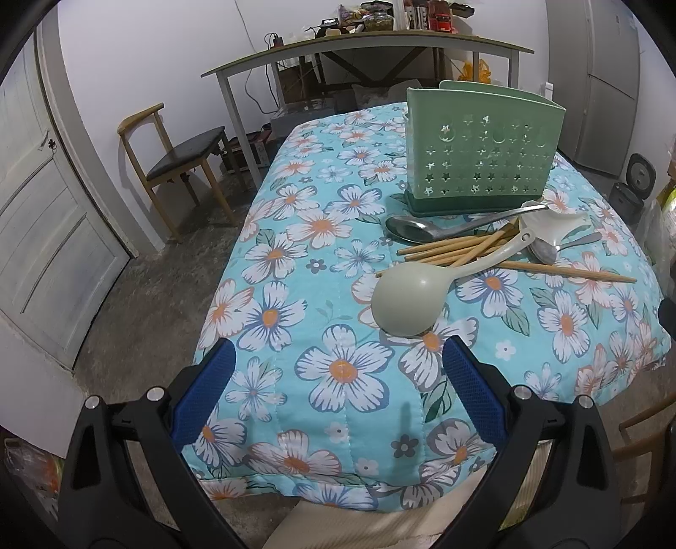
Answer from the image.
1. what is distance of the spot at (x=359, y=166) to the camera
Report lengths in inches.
about 14.3 inches
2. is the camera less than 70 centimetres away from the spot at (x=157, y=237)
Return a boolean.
false
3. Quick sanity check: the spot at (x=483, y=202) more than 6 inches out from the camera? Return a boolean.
true
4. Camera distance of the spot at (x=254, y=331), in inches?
about 8.0 inches
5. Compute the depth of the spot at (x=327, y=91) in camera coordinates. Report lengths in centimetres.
about 157.2 centimetres
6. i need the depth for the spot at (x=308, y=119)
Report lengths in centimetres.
about 99.8 centimetres
